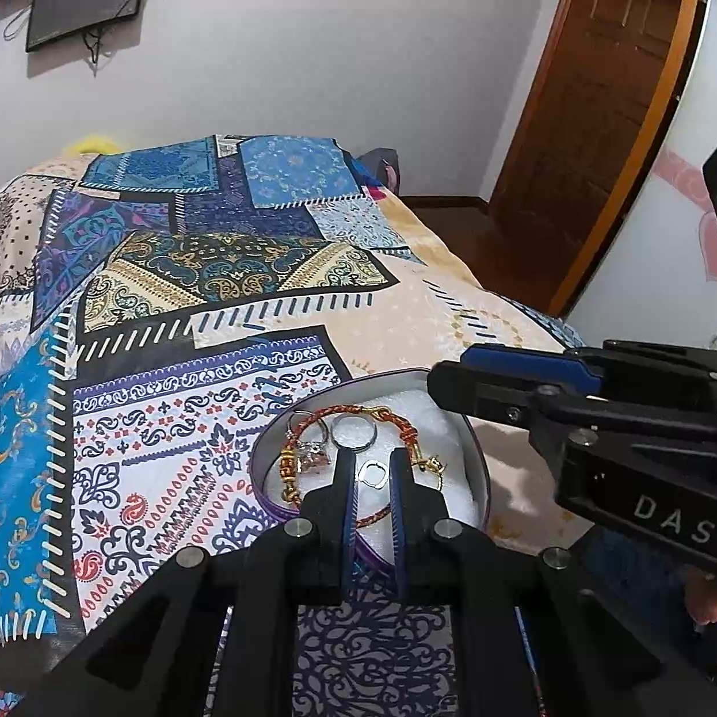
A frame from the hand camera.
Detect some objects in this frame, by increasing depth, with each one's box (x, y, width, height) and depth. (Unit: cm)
- white cotton pad: [264, 389, 215, 176]; 15.8 cm
- red braided bracelet: [280, 405, 164, 123]; 16.1 cm

